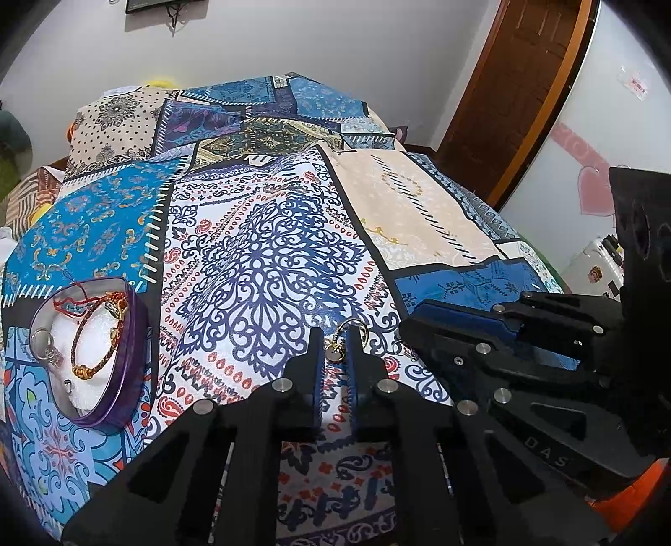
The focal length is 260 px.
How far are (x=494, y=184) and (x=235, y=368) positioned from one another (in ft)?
6.109

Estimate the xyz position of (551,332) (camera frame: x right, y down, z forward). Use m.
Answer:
(0.113, 0.032, 0.097)

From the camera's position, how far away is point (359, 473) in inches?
3.17

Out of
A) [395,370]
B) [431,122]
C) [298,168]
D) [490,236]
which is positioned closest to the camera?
[395,370]

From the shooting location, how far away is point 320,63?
111.5 cm

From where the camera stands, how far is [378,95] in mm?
1437

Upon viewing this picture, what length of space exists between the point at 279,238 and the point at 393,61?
1.763 m

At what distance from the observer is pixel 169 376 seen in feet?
0.326

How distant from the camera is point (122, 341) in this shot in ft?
0.330

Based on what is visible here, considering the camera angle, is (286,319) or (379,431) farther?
(286,319)

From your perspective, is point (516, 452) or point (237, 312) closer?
point (516, 452)

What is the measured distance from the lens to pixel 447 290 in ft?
0.540

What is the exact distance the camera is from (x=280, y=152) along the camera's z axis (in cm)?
33.7

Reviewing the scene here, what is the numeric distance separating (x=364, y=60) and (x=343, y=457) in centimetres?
175.6

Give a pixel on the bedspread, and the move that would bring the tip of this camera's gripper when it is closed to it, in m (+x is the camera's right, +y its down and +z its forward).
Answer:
[260, 234], offset (-0.049, -0.058, 0.029)

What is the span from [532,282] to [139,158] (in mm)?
616

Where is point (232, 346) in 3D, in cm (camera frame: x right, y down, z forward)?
(-5.0, 3.6, 11.3)

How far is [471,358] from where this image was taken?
0.096 metres
